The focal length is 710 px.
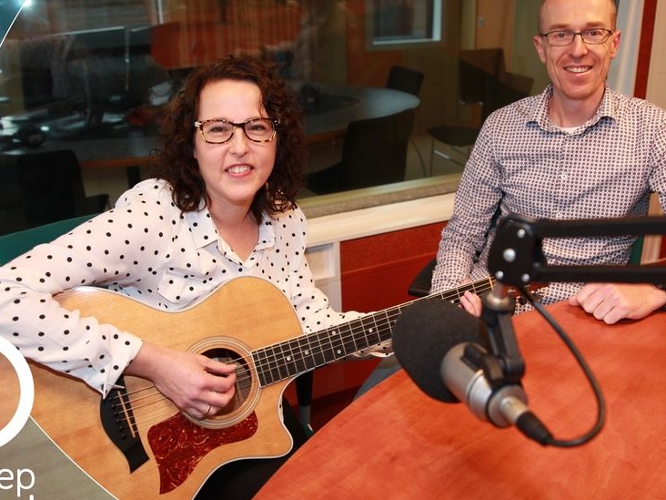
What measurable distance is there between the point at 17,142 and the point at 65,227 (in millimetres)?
713

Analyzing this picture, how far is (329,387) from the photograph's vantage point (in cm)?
236

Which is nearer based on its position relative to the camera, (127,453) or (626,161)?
(127,453)

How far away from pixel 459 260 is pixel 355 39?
1.08m

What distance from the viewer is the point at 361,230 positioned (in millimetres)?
2394

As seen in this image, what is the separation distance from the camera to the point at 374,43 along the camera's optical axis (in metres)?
2.53

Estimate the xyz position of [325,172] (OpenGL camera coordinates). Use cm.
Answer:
(-3, 28, -258)

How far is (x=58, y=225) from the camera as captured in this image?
4.76 ft

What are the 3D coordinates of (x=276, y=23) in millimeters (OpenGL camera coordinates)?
(-184, 739, -2352)

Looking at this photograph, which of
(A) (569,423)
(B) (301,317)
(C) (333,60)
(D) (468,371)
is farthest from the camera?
(C) (333,60)

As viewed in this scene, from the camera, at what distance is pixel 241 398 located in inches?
50.2

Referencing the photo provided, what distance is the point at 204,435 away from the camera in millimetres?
1229

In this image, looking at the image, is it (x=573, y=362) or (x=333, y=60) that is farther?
(x=333, y=60)

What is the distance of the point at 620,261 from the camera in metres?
1.66

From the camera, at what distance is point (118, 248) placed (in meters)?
1.30

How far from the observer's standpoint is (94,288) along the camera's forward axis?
1.25m

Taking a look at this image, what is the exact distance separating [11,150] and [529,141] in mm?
1367

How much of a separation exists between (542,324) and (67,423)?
0.78m

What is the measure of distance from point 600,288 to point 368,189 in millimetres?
1458

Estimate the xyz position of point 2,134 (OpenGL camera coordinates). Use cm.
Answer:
(-82, 29, -183)

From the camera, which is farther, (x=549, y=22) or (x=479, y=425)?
(x=549, y=22)

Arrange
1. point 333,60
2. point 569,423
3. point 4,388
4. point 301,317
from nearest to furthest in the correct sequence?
point 4,388 < point 569,423 < point 301,317 < point 333,60

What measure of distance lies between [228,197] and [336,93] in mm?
1260
